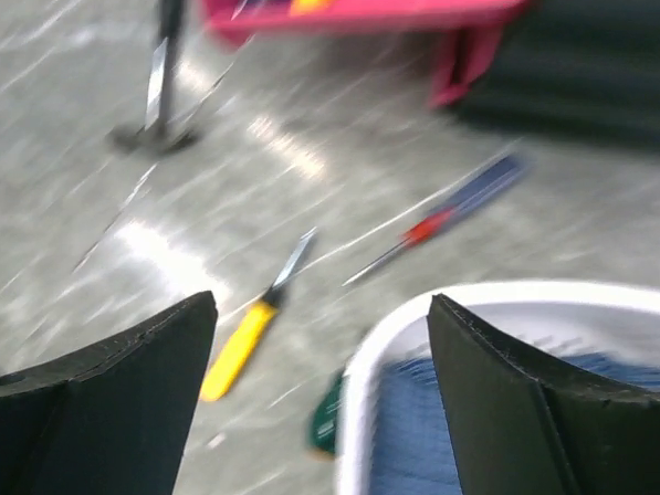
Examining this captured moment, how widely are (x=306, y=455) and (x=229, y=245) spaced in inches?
6.88

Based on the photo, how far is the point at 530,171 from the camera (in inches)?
12.89

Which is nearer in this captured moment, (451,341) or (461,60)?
(451,341)

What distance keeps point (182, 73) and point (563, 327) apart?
35.3 cm

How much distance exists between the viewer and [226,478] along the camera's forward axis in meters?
0.341

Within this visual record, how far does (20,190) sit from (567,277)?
0.440m

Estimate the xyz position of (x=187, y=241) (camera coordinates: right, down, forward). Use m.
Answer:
(-0.113, -0.005, 0.345)

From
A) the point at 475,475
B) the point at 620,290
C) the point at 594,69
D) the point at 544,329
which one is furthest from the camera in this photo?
the point at 544,329

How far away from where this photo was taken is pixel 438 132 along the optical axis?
33.3 centimetres

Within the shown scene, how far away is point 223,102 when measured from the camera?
1.127ft

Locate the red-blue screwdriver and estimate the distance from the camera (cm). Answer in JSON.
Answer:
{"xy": [459, 207], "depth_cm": 31.9}

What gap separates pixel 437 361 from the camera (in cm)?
13.4

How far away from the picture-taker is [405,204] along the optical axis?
33.4cm

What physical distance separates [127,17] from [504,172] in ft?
1.055

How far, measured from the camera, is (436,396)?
0.991 feet

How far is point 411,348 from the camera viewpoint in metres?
0.328

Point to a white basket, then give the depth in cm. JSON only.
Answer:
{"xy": [504, 292], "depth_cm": 24.3}

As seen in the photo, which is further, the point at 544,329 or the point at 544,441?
the point at 544,329

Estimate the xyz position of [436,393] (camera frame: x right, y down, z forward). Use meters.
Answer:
(0.075, 0.103, 0.303)
